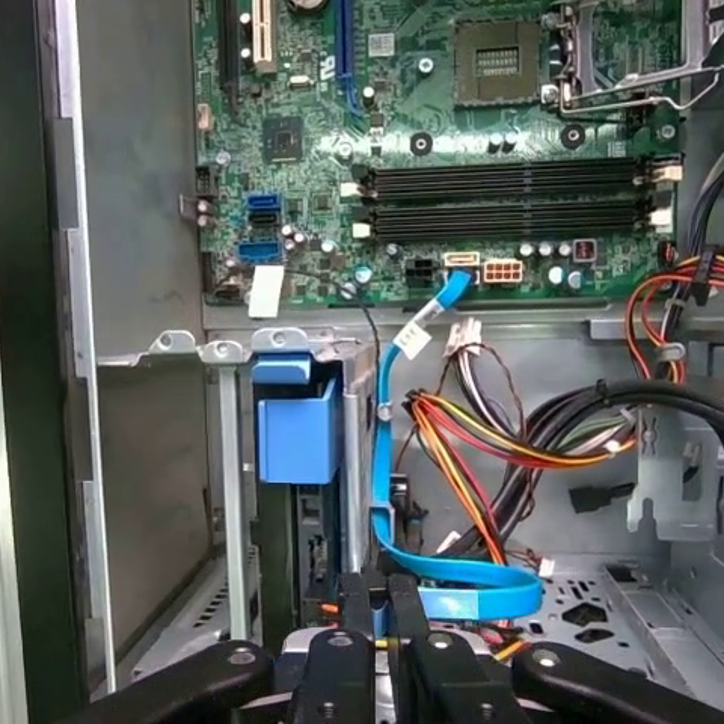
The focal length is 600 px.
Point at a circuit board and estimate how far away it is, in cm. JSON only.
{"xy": [385, 147], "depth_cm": 30.8}
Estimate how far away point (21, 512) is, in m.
0.18
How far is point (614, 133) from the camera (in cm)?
29.2
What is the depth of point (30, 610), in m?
0.18
